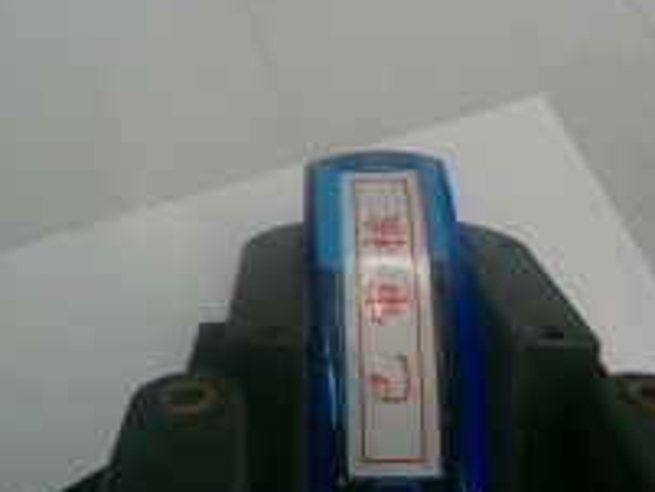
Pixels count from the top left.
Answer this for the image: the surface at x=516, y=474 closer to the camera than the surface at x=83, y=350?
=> yes
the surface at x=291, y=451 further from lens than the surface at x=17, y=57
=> no
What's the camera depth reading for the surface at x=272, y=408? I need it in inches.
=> 2.9 in
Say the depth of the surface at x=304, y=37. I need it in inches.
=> 6.7 in
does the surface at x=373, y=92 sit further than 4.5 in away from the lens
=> yes
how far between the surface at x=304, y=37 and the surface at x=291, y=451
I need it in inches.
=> 4.7 in
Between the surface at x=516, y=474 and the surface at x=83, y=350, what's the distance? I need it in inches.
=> 3.6 in
